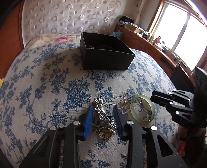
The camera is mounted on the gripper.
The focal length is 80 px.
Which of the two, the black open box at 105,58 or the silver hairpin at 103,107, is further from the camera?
the black open box
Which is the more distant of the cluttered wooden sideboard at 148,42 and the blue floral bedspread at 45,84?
the cluttered wooden sideboard
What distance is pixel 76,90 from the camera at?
14.3 centimeters
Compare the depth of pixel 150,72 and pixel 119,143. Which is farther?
pixel 150,72
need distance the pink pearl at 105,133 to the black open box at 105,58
14.7 centimeters
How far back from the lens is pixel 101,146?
9.7 centimeters
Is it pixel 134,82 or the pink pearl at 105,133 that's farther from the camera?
pixel 134,82
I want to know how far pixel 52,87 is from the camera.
13.1 centimeters
